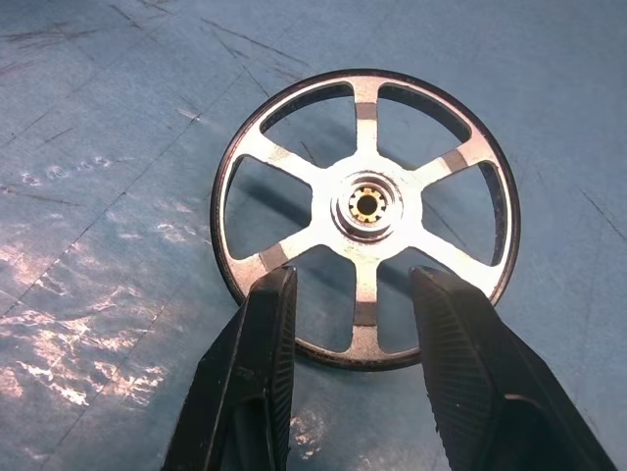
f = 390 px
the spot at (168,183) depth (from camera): 12.8cm
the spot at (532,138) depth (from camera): 18.1cm
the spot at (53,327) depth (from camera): 10.4cm
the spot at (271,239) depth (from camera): 12.8cm
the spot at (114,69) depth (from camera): 14.1cm
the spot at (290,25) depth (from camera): 17.3cm
